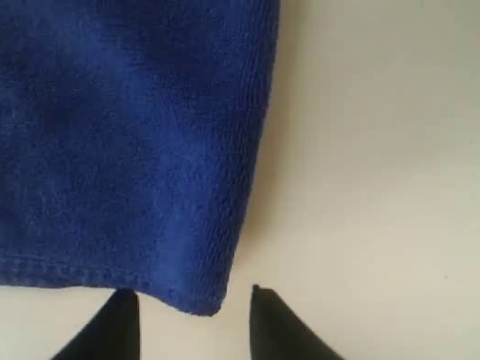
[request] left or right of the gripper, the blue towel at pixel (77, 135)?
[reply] left
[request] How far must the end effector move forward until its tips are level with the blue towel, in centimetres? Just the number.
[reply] 3.9
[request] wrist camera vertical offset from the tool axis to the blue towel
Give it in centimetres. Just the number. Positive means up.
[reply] 4.1
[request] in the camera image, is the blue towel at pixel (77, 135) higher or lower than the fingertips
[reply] higher
